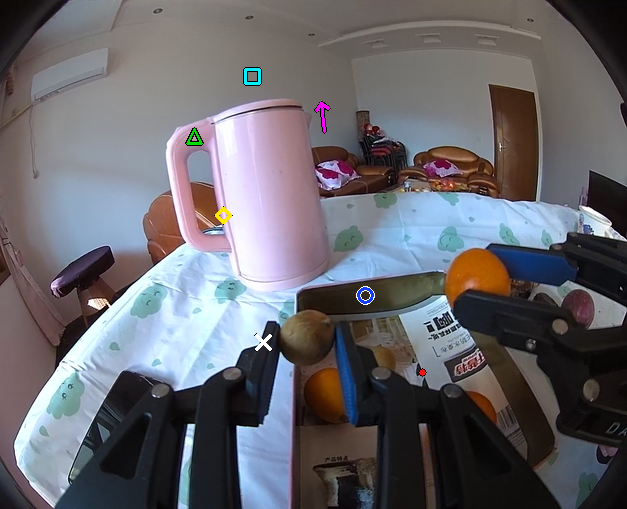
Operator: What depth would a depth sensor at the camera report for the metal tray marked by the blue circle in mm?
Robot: 222mm
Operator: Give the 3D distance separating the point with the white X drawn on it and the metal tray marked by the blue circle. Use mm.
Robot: 145mm
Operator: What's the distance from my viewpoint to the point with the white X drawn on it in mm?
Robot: 97mm
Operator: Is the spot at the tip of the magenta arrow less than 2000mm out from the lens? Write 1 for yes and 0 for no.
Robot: 0
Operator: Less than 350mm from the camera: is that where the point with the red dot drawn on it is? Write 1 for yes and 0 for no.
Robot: 1
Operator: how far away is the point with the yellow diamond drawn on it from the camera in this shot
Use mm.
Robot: 277mm
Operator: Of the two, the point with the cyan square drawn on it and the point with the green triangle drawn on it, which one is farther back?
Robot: The point with the cyan square drawn on it
